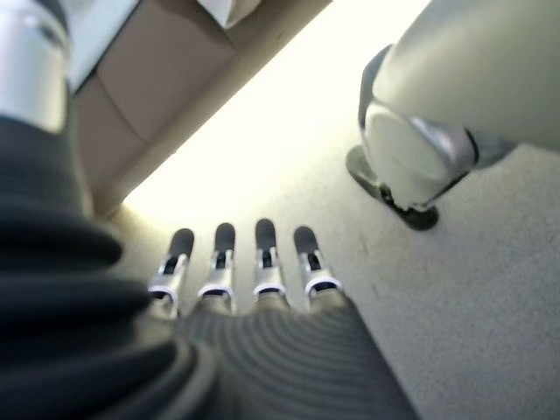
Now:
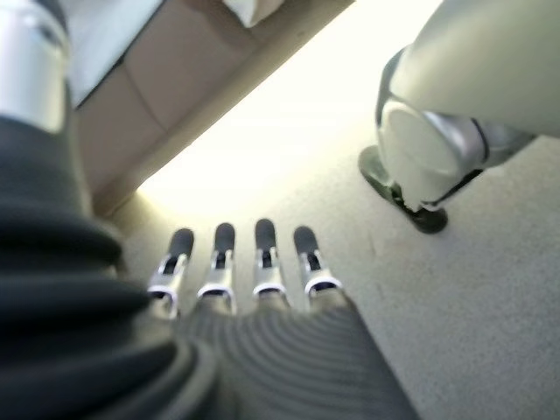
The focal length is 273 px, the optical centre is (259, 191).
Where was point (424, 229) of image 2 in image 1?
[416, 227]
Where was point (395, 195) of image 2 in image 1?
[384, 194]
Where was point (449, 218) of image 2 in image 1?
[440, 214]
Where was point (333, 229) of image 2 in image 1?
[326, 231]
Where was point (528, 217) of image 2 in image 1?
[519, 208]
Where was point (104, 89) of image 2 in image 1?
[79, 101]
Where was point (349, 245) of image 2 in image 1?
[342, 246]
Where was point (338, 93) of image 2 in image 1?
[322, 92]
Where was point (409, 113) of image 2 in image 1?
[393, 118]
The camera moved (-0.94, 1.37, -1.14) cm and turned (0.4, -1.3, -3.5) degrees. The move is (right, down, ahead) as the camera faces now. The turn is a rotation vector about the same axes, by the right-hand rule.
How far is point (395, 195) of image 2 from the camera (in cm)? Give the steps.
Same point in image 1: (384, 194)
Lens distortion: small
With the camera's turn undone = (384, 194) rotated by (-0.4, 1.3, 3.5) degrees = (391, 204)
Shift in y = 204 − 195 = 9 px, too small to triangulate
Estimated depth ≈ 47.3 cm
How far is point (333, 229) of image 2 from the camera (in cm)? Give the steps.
Same point in image 1: (326, 231)
Lens distortion: small
With the camera's turn undone = (326, 231) rotated by (-0.4, 1.3, 3.5) degrees = (330, 237)
Shift in y = 237 − 229 = 8 px, too small to triangulate
Estimated depth ≈ 51.4 cm
